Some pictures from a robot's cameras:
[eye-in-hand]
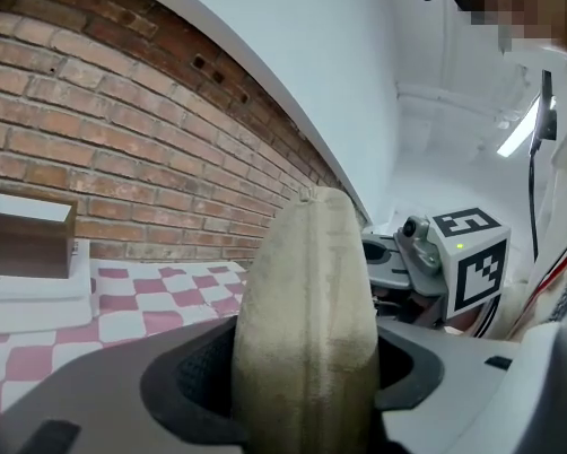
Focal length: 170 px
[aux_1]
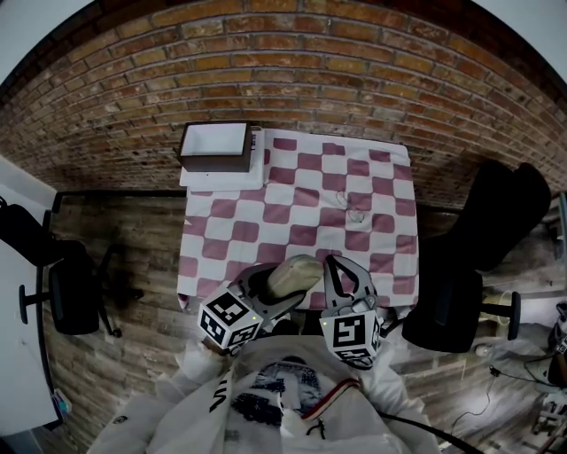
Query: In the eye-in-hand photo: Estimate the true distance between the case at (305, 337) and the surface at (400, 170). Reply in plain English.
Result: Close to 341.3 cm.
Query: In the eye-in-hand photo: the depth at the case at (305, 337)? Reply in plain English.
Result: The case at (305, 337) sits about 5.9 cm away.
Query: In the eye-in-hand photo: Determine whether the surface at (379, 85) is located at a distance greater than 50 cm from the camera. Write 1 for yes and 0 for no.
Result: 1
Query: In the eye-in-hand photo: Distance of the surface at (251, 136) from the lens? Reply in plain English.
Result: Depth: 60.9 cm.
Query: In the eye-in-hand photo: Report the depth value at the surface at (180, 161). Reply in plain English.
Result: That's 45.8 cm.
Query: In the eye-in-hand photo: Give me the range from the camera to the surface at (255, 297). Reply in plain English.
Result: About 8.0 cm from the camera.
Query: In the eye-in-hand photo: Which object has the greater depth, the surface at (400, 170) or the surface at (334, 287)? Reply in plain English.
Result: Probably the surface at (400, 170).
